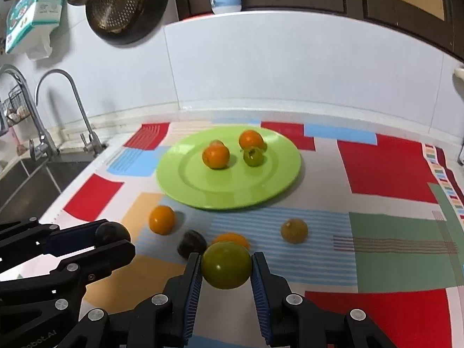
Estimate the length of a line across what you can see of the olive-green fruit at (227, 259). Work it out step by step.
Actual span ≈ 2.6 cm
Opposite edges: (224, 290), (229, 241)
Apparent span = √((229 − 224)² + (290 − 241)²) = 49 px
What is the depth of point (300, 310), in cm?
6.9
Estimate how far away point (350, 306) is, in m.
0.159
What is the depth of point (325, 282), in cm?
18.2
